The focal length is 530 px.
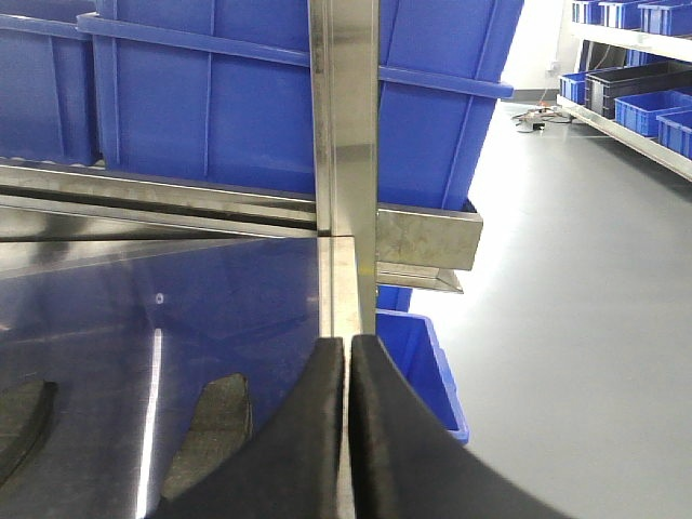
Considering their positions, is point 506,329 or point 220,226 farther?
point 506,329

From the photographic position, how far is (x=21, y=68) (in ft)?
2.00

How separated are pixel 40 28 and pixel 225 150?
22.7 centimetres

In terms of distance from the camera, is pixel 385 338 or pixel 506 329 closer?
pixel 385 338

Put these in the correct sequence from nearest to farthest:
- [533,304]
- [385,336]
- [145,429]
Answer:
1. [145,429]
2. [385,336]
3. [533,304]

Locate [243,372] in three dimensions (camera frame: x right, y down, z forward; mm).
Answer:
(-70, 90, 369)

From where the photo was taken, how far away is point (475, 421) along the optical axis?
1.55 m

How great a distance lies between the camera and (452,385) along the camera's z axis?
1011mm

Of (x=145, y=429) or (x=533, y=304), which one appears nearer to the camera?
(x=145, y=429)

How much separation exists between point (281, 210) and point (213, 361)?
0.866 feet

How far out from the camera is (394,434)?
0.08m

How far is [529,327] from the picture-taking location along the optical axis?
1974mm

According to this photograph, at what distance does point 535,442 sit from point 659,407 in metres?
0.43

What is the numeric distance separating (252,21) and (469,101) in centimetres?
25.4

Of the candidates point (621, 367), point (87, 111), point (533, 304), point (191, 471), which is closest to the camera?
point (191, 471)

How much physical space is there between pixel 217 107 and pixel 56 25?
7.27 inches

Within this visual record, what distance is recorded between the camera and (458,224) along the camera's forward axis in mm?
629

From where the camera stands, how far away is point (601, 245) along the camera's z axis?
2.55 metres

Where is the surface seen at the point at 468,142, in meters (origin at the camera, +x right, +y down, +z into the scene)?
(0.146, -0.119, 0.637)

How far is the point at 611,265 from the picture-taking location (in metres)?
2.39

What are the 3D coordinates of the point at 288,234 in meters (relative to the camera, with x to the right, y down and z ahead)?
(-0.064, -0.009, 0.590)

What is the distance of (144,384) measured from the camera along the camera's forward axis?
0.36 m

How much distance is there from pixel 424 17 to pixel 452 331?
60.09 inches
